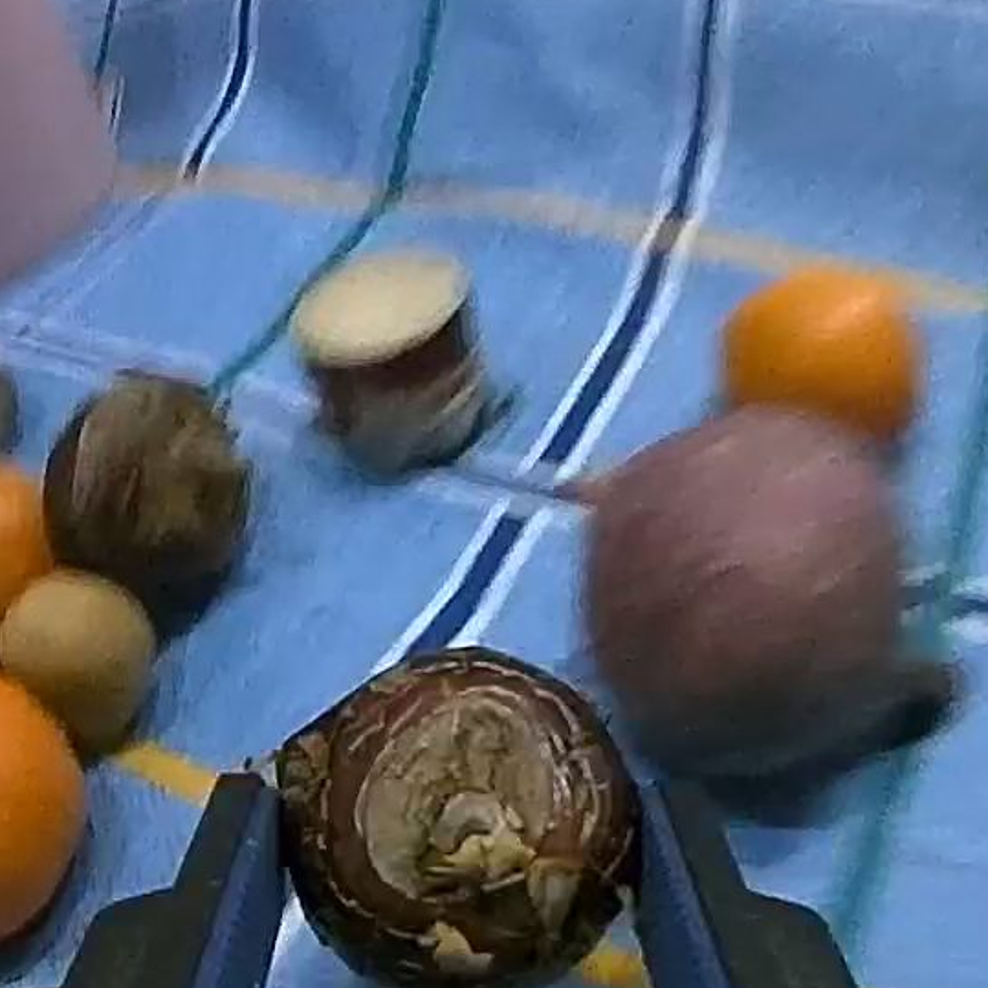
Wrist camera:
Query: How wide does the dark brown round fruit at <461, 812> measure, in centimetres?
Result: roughly 3.6 centimetres
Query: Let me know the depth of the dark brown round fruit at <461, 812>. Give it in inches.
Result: roughly 4.3 inches
